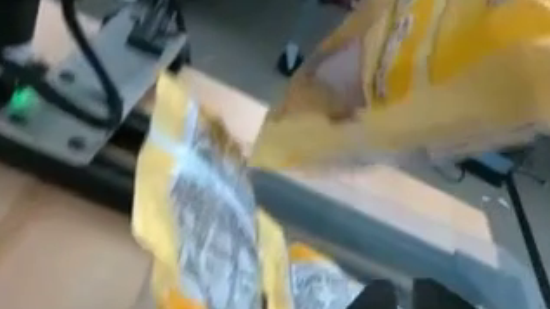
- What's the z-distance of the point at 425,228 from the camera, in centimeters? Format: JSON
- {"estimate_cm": 43.8}
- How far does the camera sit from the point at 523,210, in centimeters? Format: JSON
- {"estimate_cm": 257.5}
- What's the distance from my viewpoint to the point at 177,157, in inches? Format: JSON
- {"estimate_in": 7.4}
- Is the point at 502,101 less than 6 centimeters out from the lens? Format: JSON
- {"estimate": false}
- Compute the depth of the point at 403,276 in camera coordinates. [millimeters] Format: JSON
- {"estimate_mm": 372}
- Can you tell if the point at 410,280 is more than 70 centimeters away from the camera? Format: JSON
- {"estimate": false}
